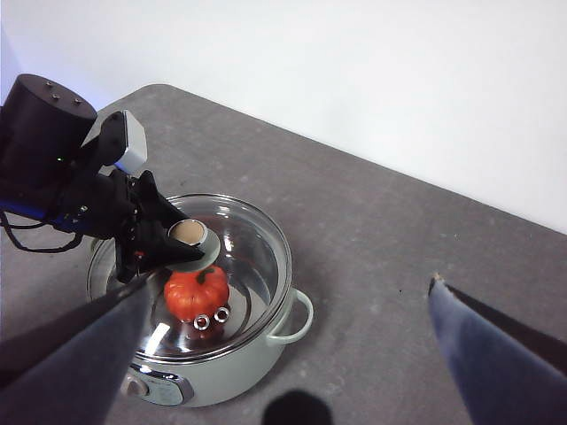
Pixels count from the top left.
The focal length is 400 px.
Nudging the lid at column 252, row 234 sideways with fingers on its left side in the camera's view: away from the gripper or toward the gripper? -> Toward the gripper
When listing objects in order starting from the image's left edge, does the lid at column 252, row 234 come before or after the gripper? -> Before
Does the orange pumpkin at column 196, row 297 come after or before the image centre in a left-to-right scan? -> Before
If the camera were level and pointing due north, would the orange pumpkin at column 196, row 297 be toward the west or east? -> West
